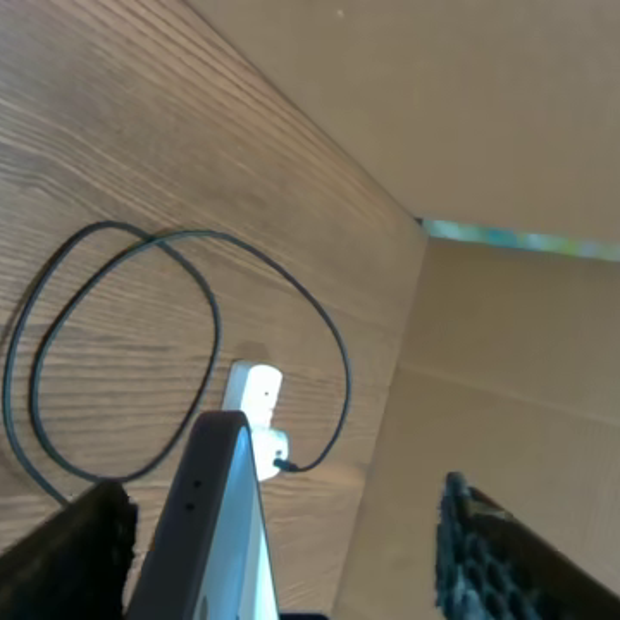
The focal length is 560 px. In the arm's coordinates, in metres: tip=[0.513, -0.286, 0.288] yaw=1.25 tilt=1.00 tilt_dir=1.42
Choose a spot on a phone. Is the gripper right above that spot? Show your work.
Phone: pixel (221, 515)
Where the gripper would land: (255, 494)
Offset right in the image: about -0.014 m
Offset up in the image: about 0.006 m (measured parallel to the ground, though from here the point appears below the landing spot)
Image right, in the arm's axes = (cos(yaw), sin(yaw)) = (cos(1.25), sin(1.25)) = (0.315, 0.949)
Image up, in the arm's axes = (-sin(yaw), cos(yaw)) = (-0.949, 0.315)
Move = offset right * image right + offset up * image up = -0.014 * (0.315, 0.949) + 0.006 * (-0.949, 0.315) = (-0.010, -0.011) m
Target = tip + move = (0.513, -0.286) + (-0.010, -0.011) = (0.503, -0.297) m
Length of the move = sqrt((-0.010)^2 + (-0.011)^2) = 0.015 m
Lined up (within 0.02 m)? 0.015 < 0.02, so yes
